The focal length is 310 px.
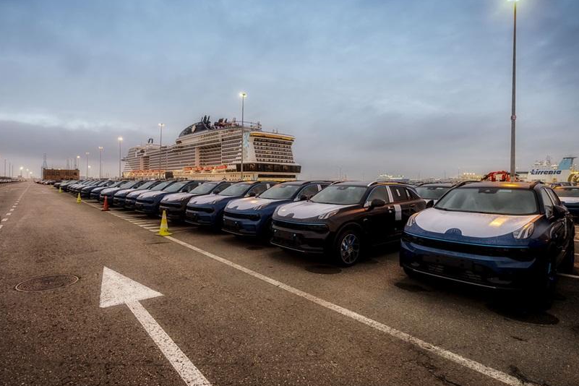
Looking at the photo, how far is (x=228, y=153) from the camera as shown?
247 feet

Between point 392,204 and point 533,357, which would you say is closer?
point 533,357

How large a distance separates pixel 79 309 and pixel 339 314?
123 inches

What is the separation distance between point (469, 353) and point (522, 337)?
0.85 meters

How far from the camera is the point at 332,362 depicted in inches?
111

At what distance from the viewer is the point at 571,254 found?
6.03 m

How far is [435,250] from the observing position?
449 cm

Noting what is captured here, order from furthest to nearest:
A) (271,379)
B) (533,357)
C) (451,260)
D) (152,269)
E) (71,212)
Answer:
(71,212) > (152,269) > (451,260) > (533,357) > (271,379)

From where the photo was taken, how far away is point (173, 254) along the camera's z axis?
653 centimetres

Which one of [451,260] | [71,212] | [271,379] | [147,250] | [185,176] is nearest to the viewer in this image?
[271,379]

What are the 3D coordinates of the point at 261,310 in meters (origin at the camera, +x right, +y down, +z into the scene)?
(-0.36, 1.42, 3.87)

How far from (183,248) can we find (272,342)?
15.1 ft

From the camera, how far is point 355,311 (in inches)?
157

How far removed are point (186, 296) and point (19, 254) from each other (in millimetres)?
4482

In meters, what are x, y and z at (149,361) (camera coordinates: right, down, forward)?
(-1.21, 1.44, 2.67)

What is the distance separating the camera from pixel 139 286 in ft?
14.7

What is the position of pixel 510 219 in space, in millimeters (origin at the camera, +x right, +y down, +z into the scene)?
(3022, 355, 4631)

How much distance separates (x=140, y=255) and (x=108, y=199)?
12597 mm

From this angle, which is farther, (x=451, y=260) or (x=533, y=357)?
(x=451, y=260)

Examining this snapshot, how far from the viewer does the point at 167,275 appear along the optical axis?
200 inches

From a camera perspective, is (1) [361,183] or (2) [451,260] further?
(1) [361,183]

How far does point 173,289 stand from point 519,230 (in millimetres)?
4659

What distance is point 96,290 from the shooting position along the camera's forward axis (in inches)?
168
